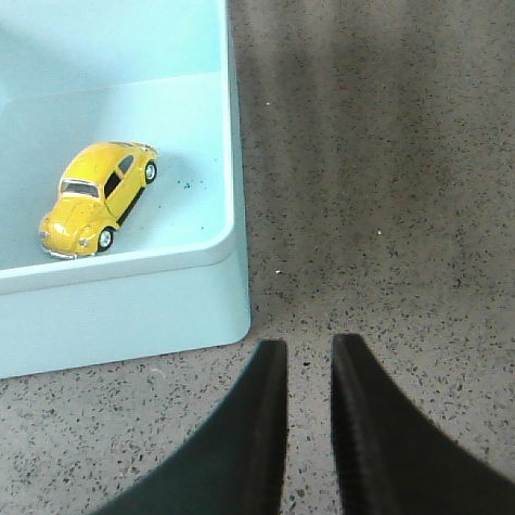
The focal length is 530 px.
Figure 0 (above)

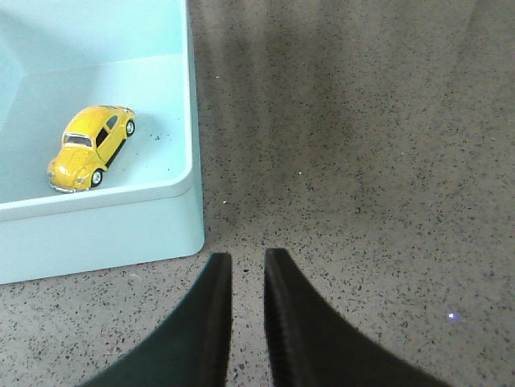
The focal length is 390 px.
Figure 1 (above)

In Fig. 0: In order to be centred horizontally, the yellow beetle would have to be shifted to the right.
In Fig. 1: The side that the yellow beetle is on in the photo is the left.
